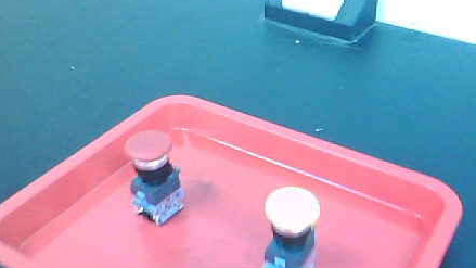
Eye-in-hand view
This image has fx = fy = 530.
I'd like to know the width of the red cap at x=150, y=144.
It measures about 37 millimetres.
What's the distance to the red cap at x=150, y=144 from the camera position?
The camera is 431 millimetres from the red cap at x=150, y=144.
